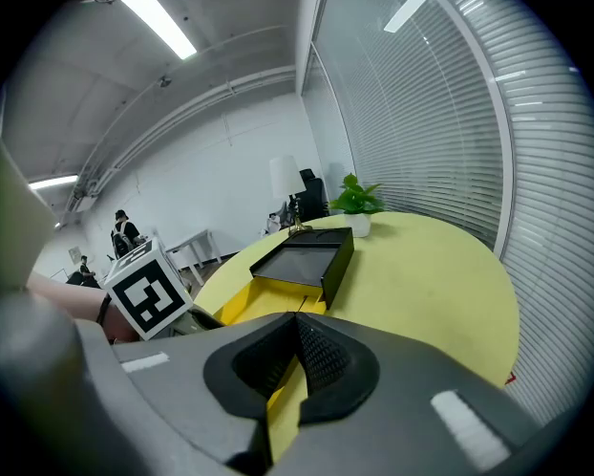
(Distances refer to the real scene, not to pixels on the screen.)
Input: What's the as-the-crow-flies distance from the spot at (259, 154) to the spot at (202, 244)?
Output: About 2.05 meters.
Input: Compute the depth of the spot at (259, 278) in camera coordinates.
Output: Roughly 0.36 meters.
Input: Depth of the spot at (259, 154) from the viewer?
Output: I'd estimate 2.22 meters.
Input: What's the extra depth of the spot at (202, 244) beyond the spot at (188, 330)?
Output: Around 2.51 meters deeper.
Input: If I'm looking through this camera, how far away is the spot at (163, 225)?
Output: 2.48 meters from the camera.
